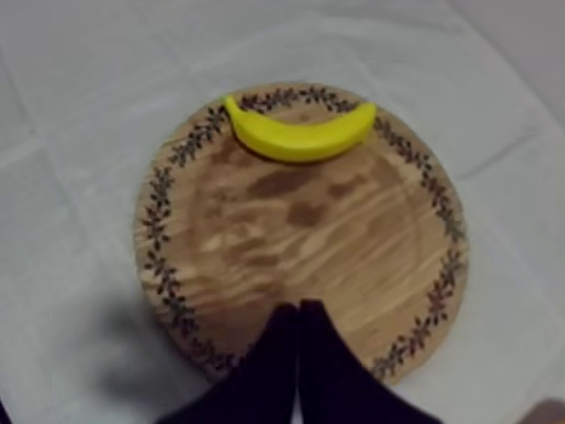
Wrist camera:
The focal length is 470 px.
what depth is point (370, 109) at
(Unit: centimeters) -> 44.5
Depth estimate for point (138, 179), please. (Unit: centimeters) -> 41.9
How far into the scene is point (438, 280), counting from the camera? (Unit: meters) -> 0.416
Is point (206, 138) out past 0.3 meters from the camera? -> Yes
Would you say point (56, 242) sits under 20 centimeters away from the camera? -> No
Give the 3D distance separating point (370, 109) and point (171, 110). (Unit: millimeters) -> 197
